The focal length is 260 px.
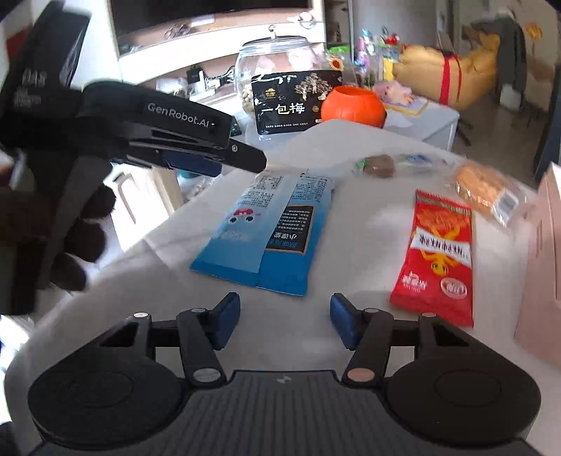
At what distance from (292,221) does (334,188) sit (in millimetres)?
76

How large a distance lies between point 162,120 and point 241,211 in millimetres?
134

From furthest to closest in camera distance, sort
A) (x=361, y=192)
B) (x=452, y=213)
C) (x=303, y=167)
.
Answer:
(x=303, y=167), (x=361, y=192), (x=452, y=213)

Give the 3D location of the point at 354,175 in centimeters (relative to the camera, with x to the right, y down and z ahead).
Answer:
(7.8, -6.8, 27.9)

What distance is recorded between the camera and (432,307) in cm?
15.0

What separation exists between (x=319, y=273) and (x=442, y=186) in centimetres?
18.0

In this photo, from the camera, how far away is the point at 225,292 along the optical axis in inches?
7.28

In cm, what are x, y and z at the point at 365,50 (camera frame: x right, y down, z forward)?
(97.9, -223.1, 245.2)

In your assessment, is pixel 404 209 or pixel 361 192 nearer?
pixel 404 209

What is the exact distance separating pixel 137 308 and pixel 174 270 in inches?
1.79

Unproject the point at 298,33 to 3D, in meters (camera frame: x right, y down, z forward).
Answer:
(0.118, -1.681, 1.683)

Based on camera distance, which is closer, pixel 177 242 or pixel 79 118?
pixel 79 118

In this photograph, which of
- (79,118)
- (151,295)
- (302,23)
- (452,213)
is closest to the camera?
(79,118)

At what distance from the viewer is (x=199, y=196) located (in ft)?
0.931

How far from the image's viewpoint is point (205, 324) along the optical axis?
96 millimetres

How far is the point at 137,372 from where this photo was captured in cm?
5.1

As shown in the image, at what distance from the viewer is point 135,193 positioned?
0.385m

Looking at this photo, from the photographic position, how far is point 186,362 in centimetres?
6.0

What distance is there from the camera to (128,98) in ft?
0.297

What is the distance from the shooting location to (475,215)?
21.5 cm

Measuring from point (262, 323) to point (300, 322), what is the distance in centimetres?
2.5

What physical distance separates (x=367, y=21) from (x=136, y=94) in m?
3.515

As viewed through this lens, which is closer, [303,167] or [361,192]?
[361,192]
